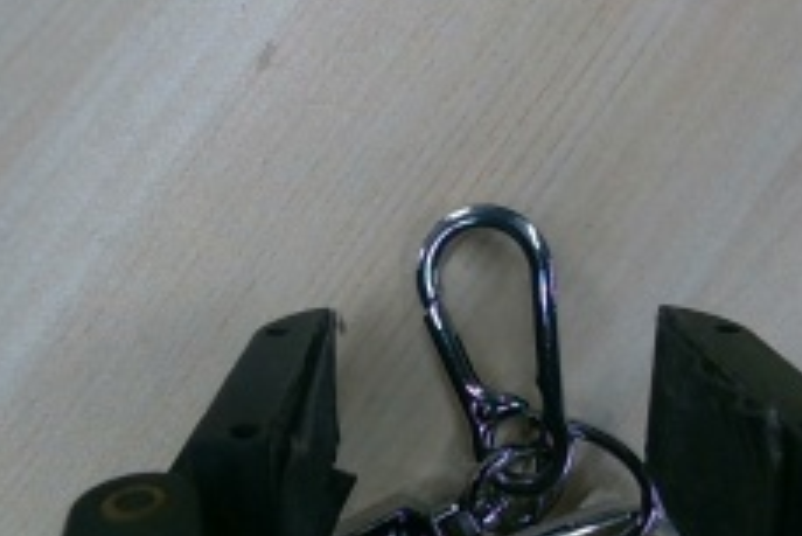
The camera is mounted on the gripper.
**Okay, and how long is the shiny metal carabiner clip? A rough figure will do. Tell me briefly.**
Looks like 2 inches.

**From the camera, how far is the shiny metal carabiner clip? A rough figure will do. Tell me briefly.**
Looks like 5 inches.

